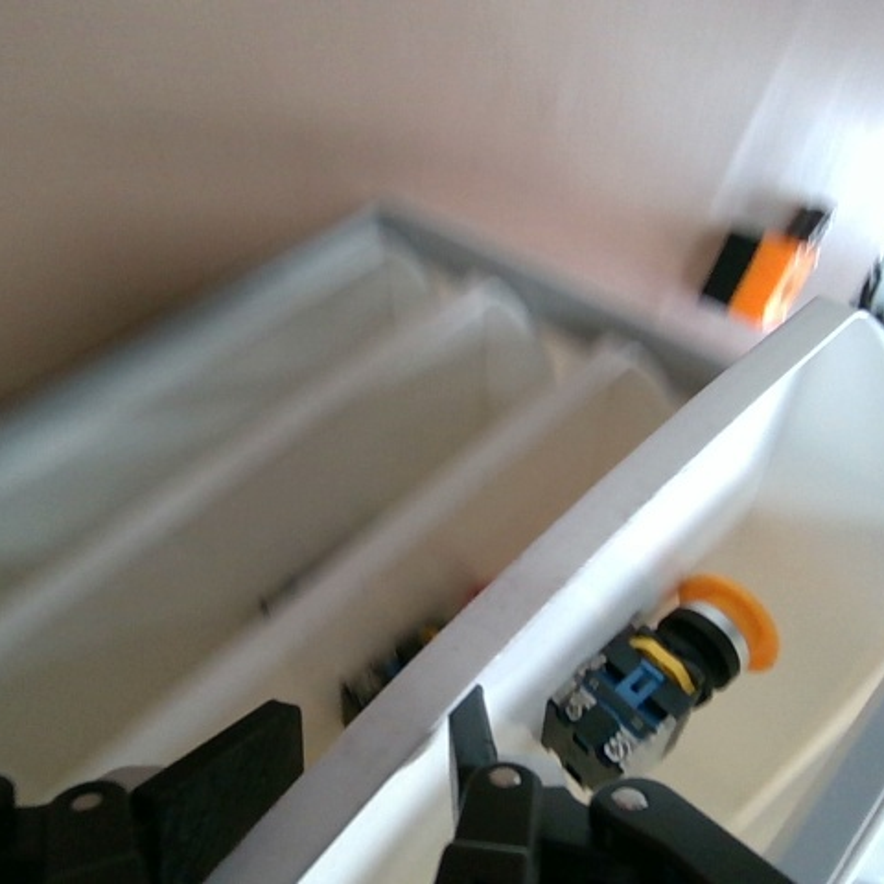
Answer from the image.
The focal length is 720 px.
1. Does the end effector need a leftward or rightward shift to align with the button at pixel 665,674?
right
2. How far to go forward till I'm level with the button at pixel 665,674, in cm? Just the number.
4.1
